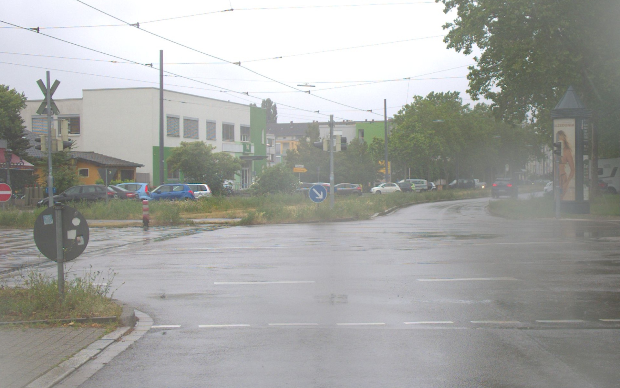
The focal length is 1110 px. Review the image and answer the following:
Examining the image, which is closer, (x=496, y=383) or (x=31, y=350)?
(x=496, y=383)

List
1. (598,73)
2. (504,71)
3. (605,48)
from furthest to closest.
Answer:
(504,71), (598,73), (605,48)

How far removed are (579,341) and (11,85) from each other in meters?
64.6

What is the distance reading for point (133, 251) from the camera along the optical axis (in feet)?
72.8

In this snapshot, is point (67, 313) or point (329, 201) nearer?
point (67, 313)

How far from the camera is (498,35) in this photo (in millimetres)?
50284

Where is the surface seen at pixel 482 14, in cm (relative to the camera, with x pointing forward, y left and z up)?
(5019, -790, 789)

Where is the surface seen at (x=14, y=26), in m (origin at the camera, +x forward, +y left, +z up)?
(9.26, 2.46, 1.36)

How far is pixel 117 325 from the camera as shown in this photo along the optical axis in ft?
35.3

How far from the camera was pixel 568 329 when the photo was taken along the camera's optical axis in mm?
11028

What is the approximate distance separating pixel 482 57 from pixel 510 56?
537 cm

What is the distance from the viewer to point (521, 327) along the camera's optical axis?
11351mm

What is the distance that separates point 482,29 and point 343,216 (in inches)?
802

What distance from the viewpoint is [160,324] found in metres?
11.2

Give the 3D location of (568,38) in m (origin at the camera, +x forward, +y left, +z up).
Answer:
(53.28, -12.53, 7.24)

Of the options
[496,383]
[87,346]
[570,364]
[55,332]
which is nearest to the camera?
[496,383]

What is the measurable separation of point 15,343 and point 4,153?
2296 inches

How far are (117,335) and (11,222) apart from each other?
25259 millimetres

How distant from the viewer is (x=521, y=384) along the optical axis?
26.4 ft

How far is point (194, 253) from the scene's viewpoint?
68.5 feet

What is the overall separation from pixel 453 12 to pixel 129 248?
34847 mm

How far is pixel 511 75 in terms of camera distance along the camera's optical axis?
58.4 metres

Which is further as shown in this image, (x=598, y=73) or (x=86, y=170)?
(x=86, y=170)
